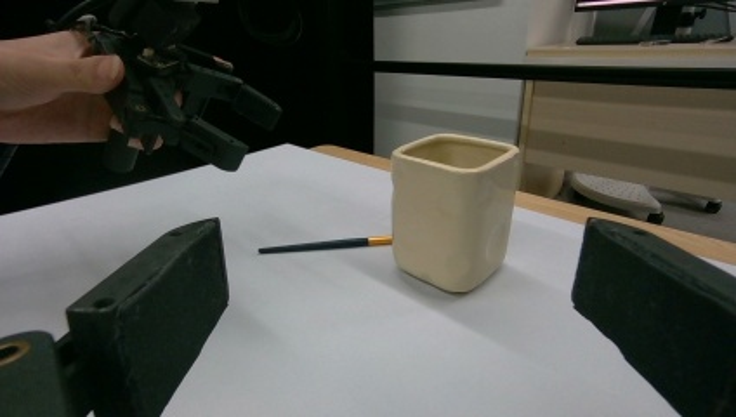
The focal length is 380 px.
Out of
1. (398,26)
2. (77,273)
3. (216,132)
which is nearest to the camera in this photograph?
(216,132)

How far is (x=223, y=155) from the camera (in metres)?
0.255

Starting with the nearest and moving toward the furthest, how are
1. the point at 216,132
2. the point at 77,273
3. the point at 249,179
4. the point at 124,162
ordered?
the point at 216,132, the point at 124,162, the point at 77,273, the point at 249,179

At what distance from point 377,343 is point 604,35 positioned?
2104 millimetres

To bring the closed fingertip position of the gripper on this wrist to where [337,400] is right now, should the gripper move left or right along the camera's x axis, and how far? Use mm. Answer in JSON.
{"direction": "left", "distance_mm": 26}

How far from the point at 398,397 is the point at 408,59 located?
64.13 inches

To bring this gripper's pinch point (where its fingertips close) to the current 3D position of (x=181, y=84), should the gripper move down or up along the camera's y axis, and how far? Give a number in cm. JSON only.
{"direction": "up", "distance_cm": 10.5}

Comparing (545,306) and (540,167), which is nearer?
(545,306)

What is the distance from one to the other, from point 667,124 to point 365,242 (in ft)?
4.070

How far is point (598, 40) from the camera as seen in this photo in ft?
4.467

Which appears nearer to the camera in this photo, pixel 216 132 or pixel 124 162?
pixel 216 132

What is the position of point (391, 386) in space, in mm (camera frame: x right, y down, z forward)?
(14, 106, 224)

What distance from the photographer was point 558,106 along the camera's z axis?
1353 mm

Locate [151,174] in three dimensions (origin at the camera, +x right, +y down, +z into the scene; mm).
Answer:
(-778, -121, 1356)

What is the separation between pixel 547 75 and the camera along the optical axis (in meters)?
1.036

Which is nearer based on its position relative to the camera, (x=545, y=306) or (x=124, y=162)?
(x=545, y=306)

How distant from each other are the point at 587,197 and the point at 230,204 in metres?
1.797

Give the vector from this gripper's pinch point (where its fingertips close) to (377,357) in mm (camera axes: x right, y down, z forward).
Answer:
(-2, 91, 134)

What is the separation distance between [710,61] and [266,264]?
4.204ft

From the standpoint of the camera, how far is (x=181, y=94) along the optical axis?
316 millimetres

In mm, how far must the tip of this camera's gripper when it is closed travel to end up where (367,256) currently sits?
250

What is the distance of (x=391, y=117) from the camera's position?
1.871 metres

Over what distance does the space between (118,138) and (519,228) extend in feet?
1.262

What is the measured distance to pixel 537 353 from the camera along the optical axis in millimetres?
243

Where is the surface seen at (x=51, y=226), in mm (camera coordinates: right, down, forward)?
(-371, 22, 440)

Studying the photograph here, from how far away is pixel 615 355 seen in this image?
0.239 metres

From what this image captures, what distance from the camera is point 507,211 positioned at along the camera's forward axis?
0.298 metres
